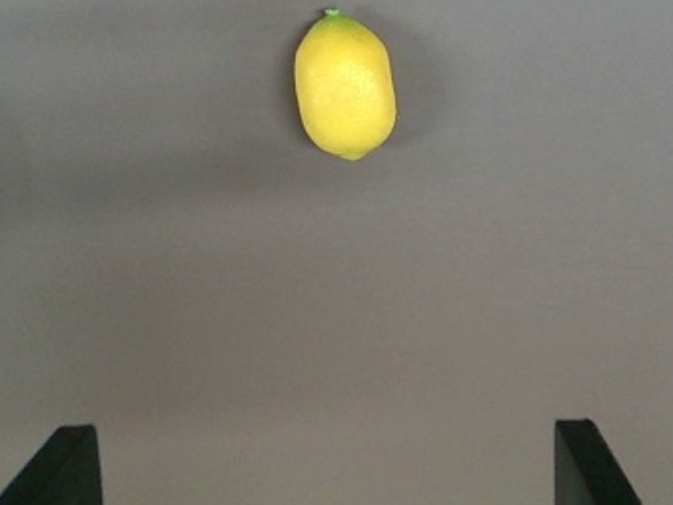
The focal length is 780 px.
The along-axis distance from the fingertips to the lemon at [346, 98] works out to 0.302 m.
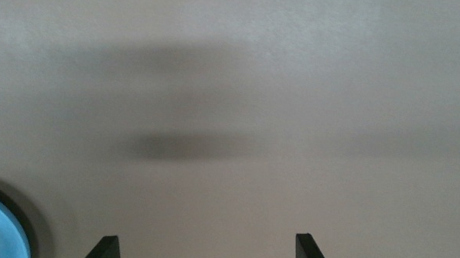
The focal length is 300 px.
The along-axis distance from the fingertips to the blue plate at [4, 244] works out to 0.210 m.
